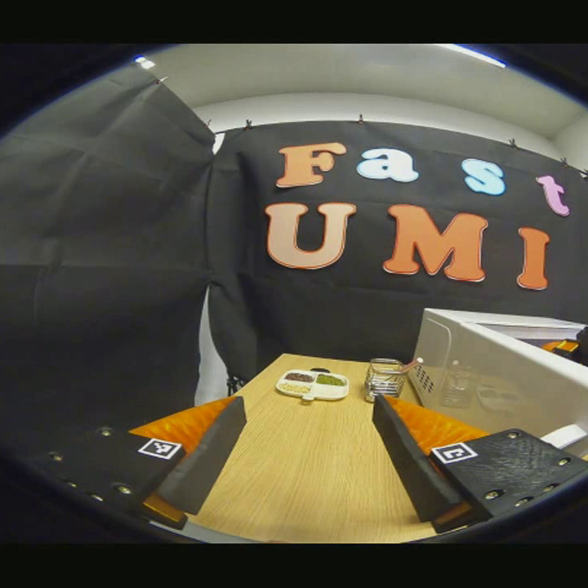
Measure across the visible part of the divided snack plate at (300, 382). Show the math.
Real size ≈ 17.0 cm
Edge pixels: (277, 382), (347, 390)
Apparent size = √((347 − 277)² + (390 − 382)²) = 70 px
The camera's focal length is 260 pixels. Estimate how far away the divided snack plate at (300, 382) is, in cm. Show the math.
Distance from the camera = focal length × real size ÷ apparent size = 260 × 17.0 ÷ 70 = 63.1 cm
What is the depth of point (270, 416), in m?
0.448
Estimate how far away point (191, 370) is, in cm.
94.7
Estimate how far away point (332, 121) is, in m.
0.907
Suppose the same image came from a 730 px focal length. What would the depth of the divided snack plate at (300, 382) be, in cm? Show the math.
Distance from the camera = focal length × real size ÷ apparent size = 730 × 17.0 ÷ 70 = 177.3 cm
